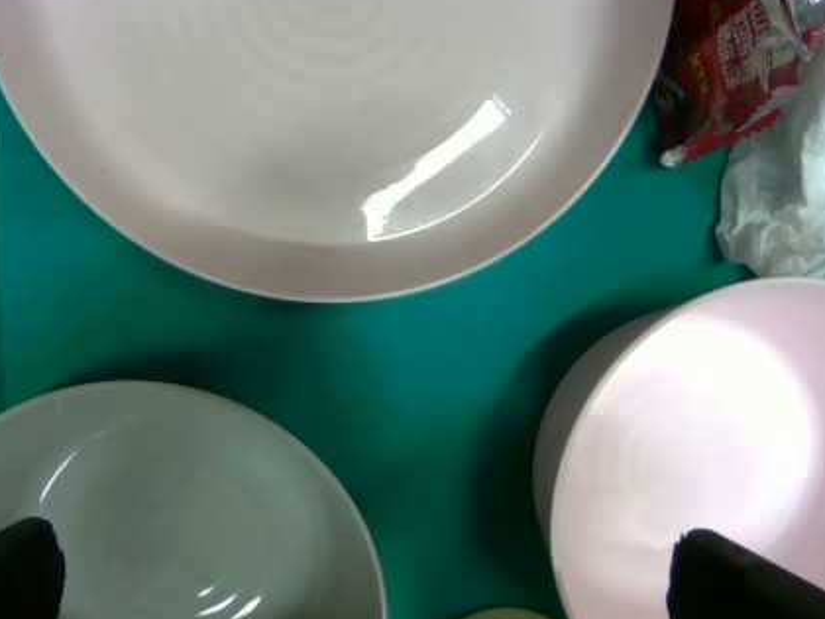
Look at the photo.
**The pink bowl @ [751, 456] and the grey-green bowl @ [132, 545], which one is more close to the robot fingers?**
the grey-green bowl

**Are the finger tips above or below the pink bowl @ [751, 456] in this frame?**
below

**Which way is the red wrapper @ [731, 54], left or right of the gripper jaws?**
right

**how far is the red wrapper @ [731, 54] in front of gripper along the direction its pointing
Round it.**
10 centimeters

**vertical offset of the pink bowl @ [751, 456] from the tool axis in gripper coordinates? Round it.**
down by 6 centimeters

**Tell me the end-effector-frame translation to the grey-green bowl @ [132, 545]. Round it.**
left by 7 centimeters, then down by 7 centimeters, then forward by 7 centimeters

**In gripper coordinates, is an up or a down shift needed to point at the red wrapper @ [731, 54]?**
up

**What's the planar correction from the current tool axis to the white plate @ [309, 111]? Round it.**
left by 2 centimeters, then up by 5 centimeters

